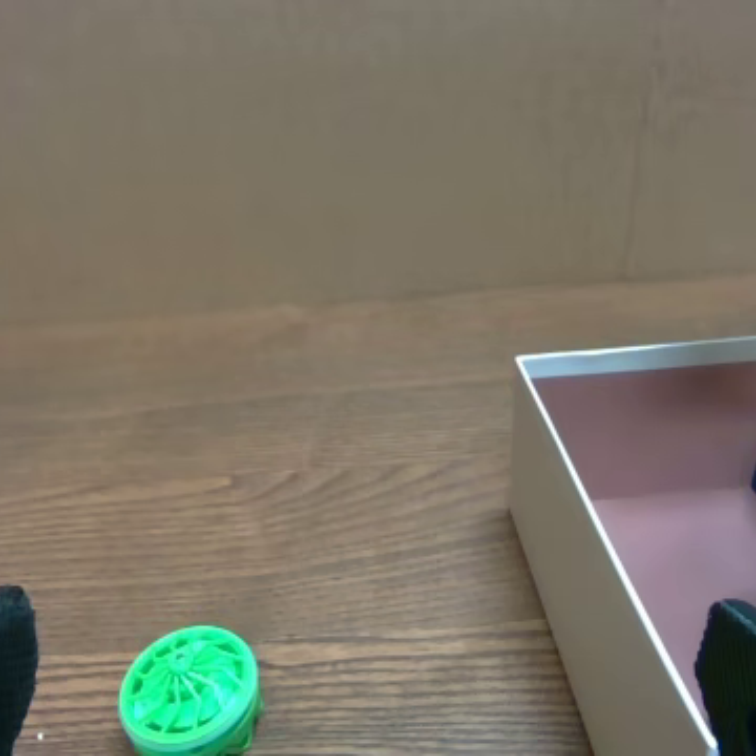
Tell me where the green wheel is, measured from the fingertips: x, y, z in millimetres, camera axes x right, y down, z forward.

(-65, 84, 153)

